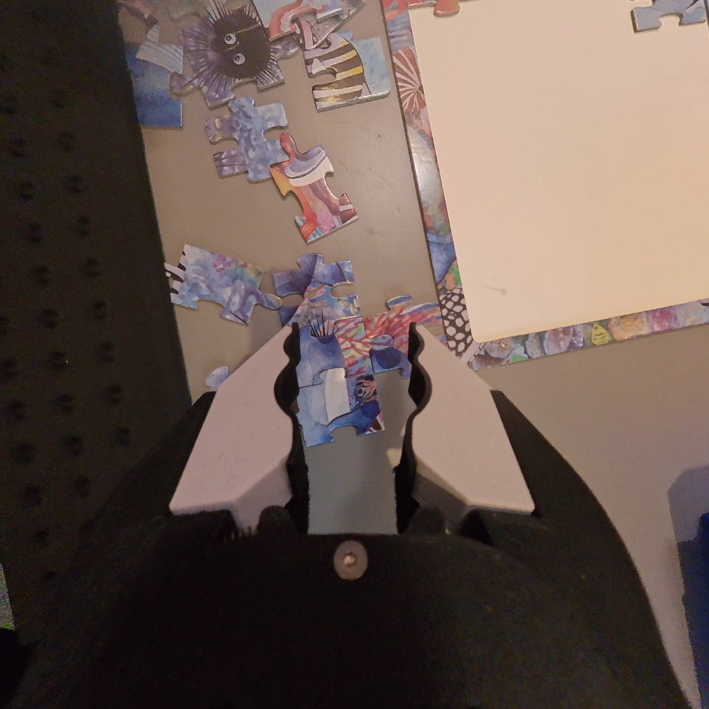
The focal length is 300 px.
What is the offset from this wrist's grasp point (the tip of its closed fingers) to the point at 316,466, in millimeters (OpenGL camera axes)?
(-23, -81, -23)

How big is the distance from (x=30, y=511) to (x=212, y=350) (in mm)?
115

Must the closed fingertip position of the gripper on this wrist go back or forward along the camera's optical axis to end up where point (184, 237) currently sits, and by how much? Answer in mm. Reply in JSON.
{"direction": "forward", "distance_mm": 19}

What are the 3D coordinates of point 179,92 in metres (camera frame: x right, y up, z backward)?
(-0.101, 0.151, -0.172)

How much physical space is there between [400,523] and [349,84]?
0.860ft

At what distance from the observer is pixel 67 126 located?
0.493 ft

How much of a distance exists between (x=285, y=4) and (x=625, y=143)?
22.1 cm

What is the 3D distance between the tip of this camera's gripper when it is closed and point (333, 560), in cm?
11.4

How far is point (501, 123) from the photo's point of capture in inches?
7.12

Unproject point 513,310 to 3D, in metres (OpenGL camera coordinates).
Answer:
(0.096, 0.027, -0.181)

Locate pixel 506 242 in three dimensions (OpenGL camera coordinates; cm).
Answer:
(9.2, 6.8, -18.1)

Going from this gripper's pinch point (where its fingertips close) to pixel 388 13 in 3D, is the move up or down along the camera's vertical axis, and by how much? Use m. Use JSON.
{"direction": "up", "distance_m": 0.188}

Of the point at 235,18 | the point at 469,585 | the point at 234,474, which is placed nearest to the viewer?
the point at 469,585

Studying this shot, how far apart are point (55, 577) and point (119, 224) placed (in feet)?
0.593

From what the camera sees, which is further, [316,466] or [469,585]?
[316,466]

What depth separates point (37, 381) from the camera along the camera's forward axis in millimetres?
148

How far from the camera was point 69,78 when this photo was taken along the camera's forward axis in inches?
5.93

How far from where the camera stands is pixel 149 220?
6.54 inches

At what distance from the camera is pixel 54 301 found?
14.9 cm

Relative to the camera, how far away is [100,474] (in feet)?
0.493

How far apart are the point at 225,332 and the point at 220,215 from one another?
0.068 metres

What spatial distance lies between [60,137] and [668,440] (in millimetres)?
381

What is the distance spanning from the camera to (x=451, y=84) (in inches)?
7.07

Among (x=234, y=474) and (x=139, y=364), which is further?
(x=139, y=364)

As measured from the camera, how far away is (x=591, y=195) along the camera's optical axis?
18.3 cm

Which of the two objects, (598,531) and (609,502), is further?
(609,502)

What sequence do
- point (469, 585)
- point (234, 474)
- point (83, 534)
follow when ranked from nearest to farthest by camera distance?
point (469, 585) → point (234, 474) → point (83, 534)
